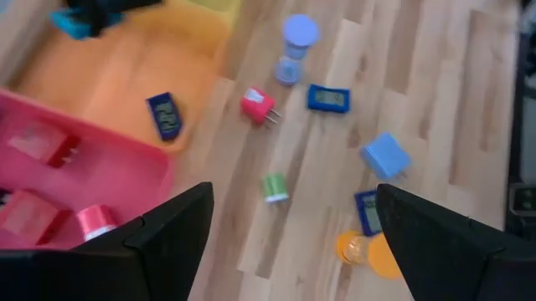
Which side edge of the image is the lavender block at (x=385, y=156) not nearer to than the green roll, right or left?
Left.

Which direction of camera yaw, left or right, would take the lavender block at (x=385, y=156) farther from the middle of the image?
Left.

